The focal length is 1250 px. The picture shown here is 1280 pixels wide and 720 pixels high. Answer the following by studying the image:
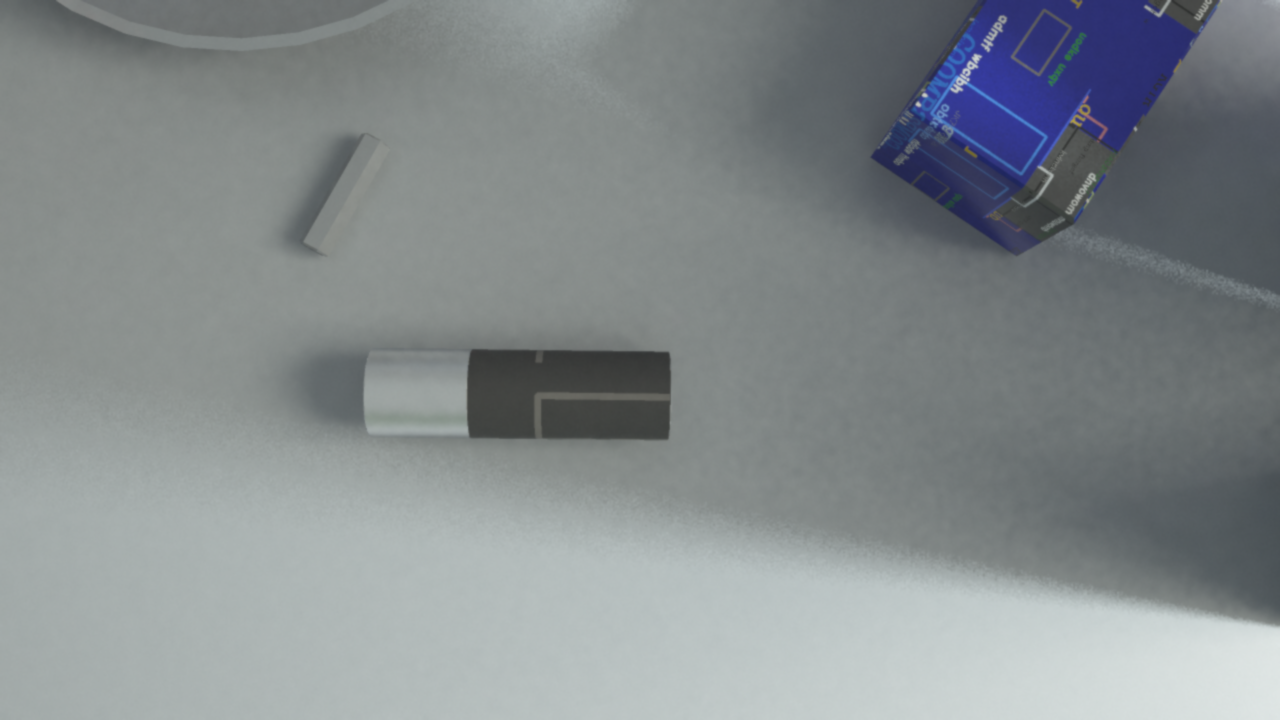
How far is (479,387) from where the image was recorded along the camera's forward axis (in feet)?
0.927

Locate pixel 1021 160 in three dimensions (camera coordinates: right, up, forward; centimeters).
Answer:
(8.3, 4.3, 27.1)

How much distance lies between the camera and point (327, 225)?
30.0cm

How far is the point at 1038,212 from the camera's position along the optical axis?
0.910ft

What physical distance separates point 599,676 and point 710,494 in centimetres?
5.1

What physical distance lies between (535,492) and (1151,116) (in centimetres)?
18.1

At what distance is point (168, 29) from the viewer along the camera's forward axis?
0.943ft

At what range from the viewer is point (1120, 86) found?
0.897ft

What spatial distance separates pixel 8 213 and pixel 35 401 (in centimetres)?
4.7

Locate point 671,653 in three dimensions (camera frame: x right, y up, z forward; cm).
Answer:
(0.8, -7.0, 29.8)

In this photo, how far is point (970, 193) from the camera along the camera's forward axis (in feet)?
0.957

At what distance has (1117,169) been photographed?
313 mm

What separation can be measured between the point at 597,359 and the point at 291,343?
0.077m

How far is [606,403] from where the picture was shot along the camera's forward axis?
0.283m

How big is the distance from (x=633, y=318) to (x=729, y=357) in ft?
0.083

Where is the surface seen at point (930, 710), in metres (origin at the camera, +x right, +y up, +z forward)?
(0.070, -0.084, 0.299)

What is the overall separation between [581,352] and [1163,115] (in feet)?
0.523

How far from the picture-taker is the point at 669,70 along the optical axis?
1.026 feet
